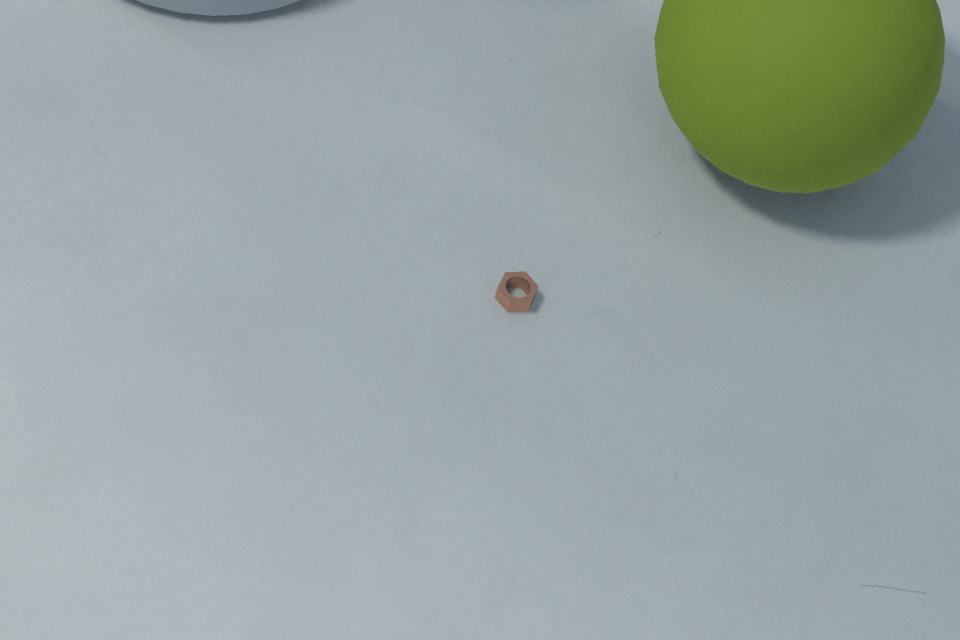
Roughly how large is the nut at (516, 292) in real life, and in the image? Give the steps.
Real span ≈ 1.2 cm
Endpoints: (507, 311), (526, 272)
Apparent span = √((526 - 507)² + (311 - 272)²) = 43 px
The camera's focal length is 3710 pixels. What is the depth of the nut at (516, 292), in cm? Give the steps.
Depth = focal length · real span / apparent span = 3710 · 1.2 / 43 = 103.5 cm
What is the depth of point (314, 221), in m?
0.982
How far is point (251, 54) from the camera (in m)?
1.009
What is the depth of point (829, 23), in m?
0.959
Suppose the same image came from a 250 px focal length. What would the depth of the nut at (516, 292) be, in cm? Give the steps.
Depth = focal length · real span / apparent span = 250 · 1.2 / 43 = 7.0 cm
